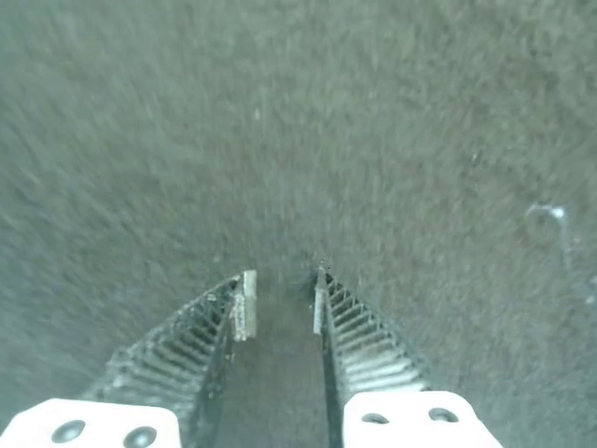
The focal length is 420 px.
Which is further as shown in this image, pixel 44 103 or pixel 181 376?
pixel 44 103

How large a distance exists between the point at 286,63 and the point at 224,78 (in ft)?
0.065

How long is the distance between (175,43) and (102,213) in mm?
57

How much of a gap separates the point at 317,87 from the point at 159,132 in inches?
2.00

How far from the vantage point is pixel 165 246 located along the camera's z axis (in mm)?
138

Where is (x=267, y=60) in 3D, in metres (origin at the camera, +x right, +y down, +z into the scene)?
(-0.006, -0.049, 0.131)

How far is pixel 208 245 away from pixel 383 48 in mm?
83

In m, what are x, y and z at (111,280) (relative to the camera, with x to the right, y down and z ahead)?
(-0.058, 0.020, 0.139)

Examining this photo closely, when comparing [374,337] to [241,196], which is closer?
[374,337]

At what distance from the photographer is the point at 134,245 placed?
137mm

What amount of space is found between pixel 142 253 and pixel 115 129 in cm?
4.0

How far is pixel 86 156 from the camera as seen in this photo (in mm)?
131

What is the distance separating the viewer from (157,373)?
0.087 meters

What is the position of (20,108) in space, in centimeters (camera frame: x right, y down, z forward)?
(-8.3, -3.4, 13.1)

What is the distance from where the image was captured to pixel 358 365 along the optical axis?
0.091 meters

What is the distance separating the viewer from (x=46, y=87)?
0.427ft

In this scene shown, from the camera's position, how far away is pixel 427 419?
0.076m

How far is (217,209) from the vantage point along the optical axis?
0.137m

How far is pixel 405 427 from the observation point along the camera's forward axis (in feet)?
0.242

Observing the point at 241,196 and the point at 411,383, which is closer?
the point at 411,383
